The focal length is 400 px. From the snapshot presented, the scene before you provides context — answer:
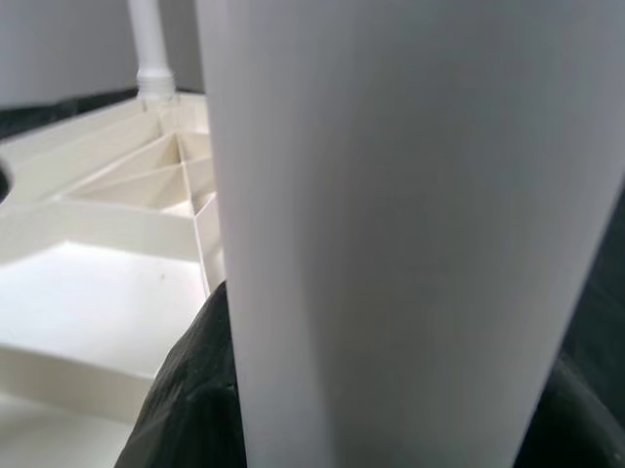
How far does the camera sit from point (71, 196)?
12.06 inches

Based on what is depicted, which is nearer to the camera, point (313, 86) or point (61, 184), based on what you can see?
point (313, 86)

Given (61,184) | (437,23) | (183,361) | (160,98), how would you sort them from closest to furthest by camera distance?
(437,23) < (183,361) < (61,184) < (160,98)

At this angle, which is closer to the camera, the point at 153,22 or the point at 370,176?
the point at 370,176

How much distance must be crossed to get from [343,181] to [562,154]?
0.082ft

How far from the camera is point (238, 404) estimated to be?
6.0 cm

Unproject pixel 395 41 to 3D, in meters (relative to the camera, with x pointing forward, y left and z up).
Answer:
(0.040, -0.008, 0.019)

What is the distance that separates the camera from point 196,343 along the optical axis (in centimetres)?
6.4

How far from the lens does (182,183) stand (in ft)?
1.133

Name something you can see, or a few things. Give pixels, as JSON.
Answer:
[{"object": "leg", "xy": [409, 235]}]

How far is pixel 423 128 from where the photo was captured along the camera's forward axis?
0.043m

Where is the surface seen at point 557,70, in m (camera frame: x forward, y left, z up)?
(0.041, -0.025, 0.016)

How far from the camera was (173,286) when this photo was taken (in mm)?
235

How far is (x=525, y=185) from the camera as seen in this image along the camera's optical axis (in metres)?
0.045

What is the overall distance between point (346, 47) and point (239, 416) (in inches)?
2.14

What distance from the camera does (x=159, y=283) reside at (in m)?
0.238
